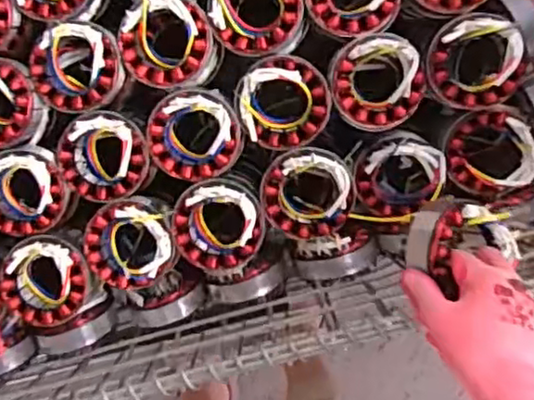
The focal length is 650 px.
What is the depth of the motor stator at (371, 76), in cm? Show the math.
Endpoints: (377, 33), (377, 133)
Real size ≈ 9.3 cm
Apparent size = 133 - 33 = 100 px
Depth = focal length × real size / apparent size = 650 × 9.3 / 100 = 60.5 cm
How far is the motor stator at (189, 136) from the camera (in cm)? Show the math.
Endpoints: (147, 136), (244, 136)
Real size ≈ 9.2 cm
Apparent size = 244 - 147 = 97 px
Depth = focal length × real size / apparent size = 650 × 9.2 / 97 = 61.6 cm
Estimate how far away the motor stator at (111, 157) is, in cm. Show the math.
Endpoints: (57, 157), (151, 157)
Real size ≈ 9.1 cm
Apparent size = 151 - 57 = 94 px
Depth = focal length × real size / apparent size = 650 × 9.1 / 94 = 62.9 cm
